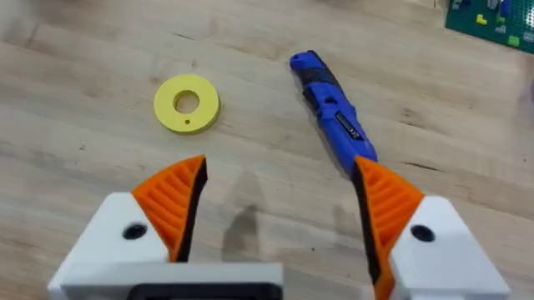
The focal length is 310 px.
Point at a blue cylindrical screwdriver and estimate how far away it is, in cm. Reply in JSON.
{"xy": [331, 112], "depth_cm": 37.7}
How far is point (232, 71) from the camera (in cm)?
46.5
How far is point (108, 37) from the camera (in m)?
0.47
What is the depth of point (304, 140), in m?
0.44
